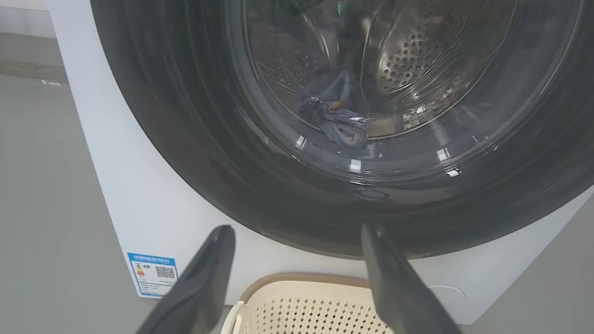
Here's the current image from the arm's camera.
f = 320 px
**what is distance of pixel (x=254, y=141) to the camera
A) 617 mm
B) 312 mm**
B

**Guess how far pixel (x=170, y=167) is from the lens.
A) 340 mm
B) 1116 mm
C) 505 mm
D) 751 mm**
A

**the depth at pixel (x=231, y=72)?
A) 604 mm
B) 420 mm
C) 291 mm
D) 202 mm**
C

**Find the distance between pixel (x=527, y=42) and the camera.
A) 273 mm
B) 1165 mm
C) 564 mm
D) 132 mm**
A

